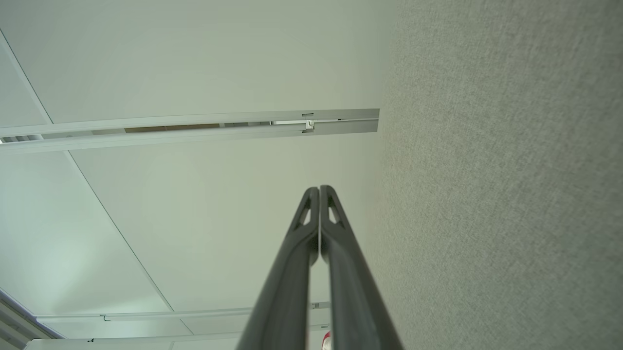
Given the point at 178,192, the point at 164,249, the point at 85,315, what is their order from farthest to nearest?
the point at 85,315 > the point at 164,249 > the point at 178,192

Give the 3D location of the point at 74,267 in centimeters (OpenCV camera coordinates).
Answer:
(-108.0, 42.0, 104.4)

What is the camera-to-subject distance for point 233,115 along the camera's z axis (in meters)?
0.710

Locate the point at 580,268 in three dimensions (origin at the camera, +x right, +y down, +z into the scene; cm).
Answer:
(13.3, 4.6, 11.2)

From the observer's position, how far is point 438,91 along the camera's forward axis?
0.218 metres

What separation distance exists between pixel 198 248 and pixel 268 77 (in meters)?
0.767

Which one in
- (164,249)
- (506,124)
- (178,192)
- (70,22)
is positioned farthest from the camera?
(164,249)

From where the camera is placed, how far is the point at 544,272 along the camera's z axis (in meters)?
0.130

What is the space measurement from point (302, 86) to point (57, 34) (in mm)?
660

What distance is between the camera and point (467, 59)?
0.590 feet

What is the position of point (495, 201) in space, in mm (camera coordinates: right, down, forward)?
(125, 19, 162)

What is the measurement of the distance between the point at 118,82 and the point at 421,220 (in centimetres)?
83.1

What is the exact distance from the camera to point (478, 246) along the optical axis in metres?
0.180

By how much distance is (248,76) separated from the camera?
2.132 feet

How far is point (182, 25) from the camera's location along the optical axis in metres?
0.585

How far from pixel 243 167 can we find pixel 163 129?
0.270 m

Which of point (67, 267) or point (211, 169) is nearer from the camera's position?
point (211, 169)

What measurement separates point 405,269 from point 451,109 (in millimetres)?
206

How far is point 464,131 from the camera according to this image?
0.188m

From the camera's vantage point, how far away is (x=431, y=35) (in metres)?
0.226

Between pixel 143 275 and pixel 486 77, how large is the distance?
1398 mm

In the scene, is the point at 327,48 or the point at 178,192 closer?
the point at 327,48

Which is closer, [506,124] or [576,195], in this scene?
[576,195]
